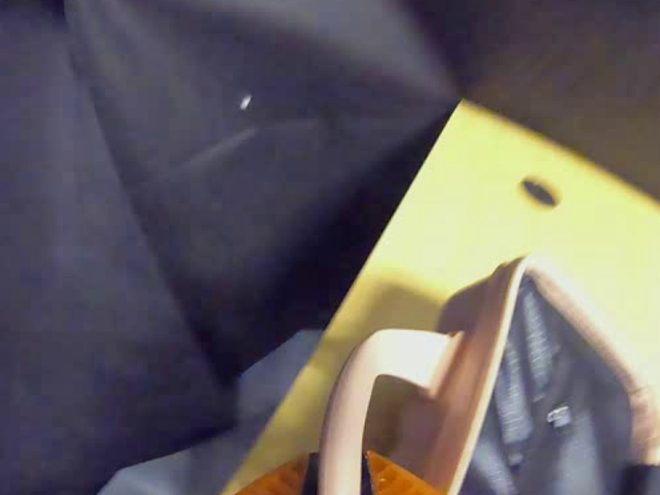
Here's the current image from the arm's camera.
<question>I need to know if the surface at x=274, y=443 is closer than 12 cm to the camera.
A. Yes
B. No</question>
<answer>B</answer>
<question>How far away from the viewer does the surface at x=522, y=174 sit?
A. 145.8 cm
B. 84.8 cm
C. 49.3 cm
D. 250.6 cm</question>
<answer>C</answer>
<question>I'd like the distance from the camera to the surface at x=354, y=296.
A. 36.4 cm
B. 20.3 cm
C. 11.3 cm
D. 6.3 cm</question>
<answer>A</answer>
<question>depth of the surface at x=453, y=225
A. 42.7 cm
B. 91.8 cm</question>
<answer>A</answer>
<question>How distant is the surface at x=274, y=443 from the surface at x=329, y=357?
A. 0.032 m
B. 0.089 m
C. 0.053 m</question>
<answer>B</answer>
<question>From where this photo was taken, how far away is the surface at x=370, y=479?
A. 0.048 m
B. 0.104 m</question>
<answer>B</answer>
